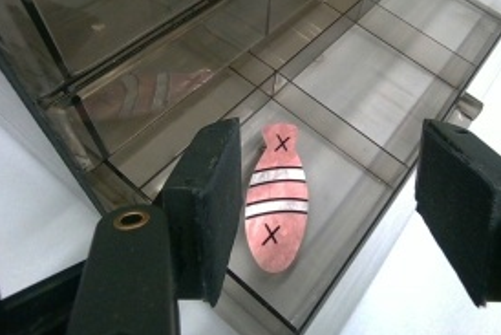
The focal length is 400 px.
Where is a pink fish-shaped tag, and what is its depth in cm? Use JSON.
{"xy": [278, 194], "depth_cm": 14.8}
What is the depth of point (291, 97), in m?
0.18
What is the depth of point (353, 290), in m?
0.14
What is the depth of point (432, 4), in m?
0.24
